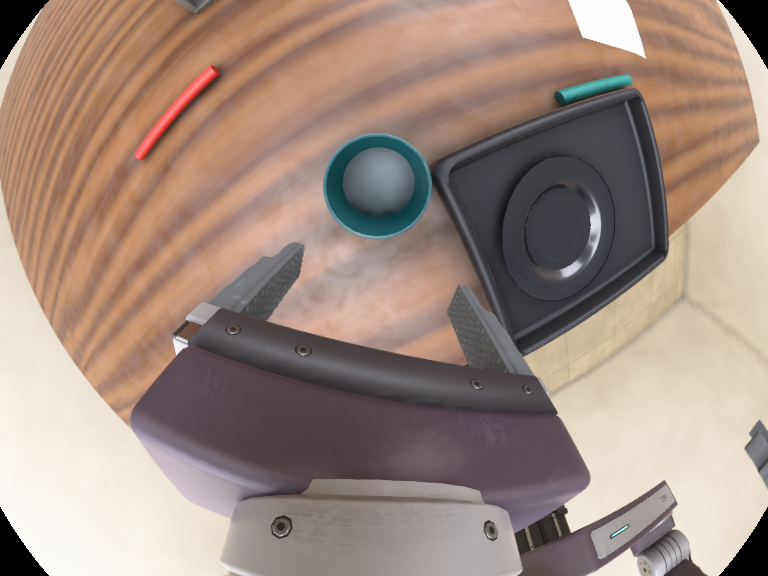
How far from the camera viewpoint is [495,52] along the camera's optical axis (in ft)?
0.57

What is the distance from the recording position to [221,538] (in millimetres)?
806

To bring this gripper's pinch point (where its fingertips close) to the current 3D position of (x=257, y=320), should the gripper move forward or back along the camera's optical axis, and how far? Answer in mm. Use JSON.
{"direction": "back", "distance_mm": 114}

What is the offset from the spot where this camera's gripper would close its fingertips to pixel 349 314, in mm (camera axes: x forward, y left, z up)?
(106, 35, -35)

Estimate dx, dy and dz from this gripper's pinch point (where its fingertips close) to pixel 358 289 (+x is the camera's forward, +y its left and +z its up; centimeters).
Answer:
(9.3, 2.3, -0.7)

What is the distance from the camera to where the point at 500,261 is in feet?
0.85

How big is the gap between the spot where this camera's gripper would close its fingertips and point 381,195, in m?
0.09

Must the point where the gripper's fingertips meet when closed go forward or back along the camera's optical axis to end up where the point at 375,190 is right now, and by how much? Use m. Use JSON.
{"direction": "forward", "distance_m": 0.048}

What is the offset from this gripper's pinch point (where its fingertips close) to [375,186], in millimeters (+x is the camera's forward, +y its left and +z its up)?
(47, 4, 87)

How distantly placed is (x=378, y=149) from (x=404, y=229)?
0.10 m

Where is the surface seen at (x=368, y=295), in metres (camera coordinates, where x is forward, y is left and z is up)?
(0.282, 0.016, -0.008)

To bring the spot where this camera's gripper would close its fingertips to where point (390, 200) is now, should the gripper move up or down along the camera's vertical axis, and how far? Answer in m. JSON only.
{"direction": "up", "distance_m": 0.075}

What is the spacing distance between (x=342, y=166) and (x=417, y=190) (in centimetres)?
6.5

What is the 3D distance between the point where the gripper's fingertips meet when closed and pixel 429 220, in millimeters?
99

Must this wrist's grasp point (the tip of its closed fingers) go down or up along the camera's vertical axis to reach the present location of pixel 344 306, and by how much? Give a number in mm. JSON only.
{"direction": "down", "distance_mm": 26}

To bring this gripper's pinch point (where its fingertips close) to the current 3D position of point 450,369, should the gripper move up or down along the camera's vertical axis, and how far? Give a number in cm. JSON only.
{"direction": "down", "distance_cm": 3.0}

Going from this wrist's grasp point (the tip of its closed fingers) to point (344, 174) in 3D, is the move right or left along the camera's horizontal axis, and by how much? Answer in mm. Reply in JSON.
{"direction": "left", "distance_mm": 33}

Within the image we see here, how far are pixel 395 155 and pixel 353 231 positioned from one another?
0.10 m

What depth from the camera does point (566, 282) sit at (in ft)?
0.83

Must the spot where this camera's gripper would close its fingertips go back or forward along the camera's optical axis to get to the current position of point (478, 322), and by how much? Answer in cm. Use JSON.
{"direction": "back", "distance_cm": 4.3}
